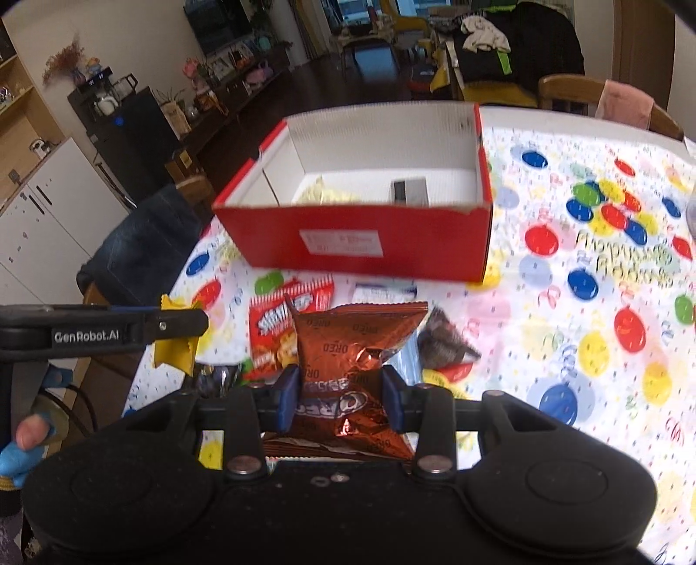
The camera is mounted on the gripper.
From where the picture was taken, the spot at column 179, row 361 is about 7.9 inches away.
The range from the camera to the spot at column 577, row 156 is 15.3 inches.
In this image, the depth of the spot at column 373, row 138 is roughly 16.7 inches.
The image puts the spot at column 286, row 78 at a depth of 137.7 inches.
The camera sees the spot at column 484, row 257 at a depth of 10.9 inches.
